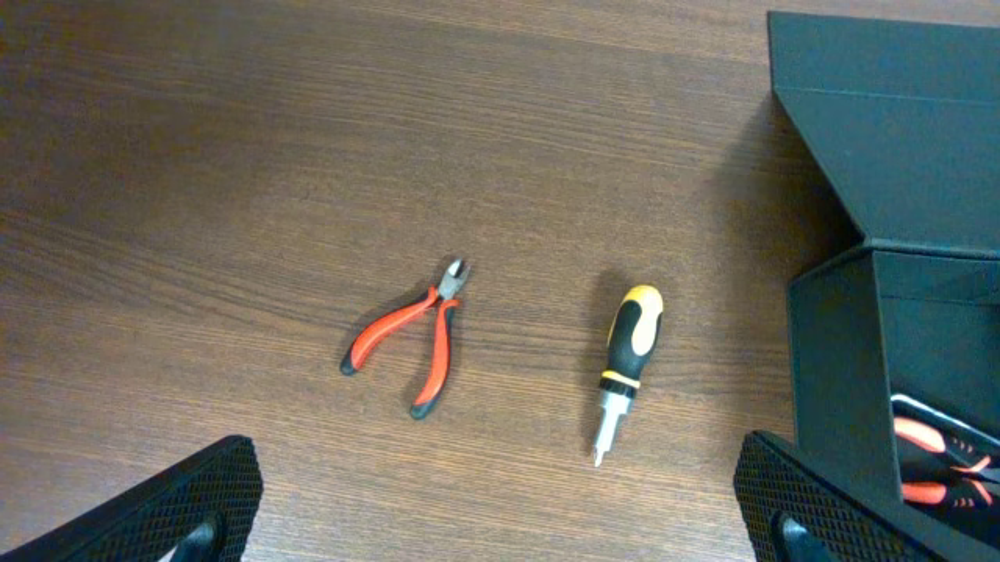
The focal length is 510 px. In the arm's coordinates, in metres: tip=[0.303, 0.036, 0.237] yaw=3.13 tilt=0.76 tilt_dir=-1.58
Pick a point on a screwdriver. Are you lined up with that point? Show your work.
Screwdriver: at (628, 367)
Spot straight below the gripper: (497, 445)
Offset right in the picture ≈ 0.082 m
Offset up in the picture ≈ 0.047 m
Picture right, in the arm's axes = (cos(yaw), sin(yaw)) = (cos(3.13), sin(3.13)) = (-1.000, 0.012)
Picture up, in the arm's axes = (-sin(yaw), cos(yaw)) = (-0.012, -1.000)
Move = offset right × picture right + offset up × picture up = 0.082 × (-1.000, 0.012) + 0.047 × (-0.012, -1.000) = (-0.083, -0.046) m
Target = tip + move = (0.303, 0.036) + (-0.083, -0.046) = (0.220, -0.010) m
Length of the move = √((-0.083)² + (-0.046)²) = 0.095 m
Lined up (within 0.02 m)? 0.095 ≥ 0.02, so no
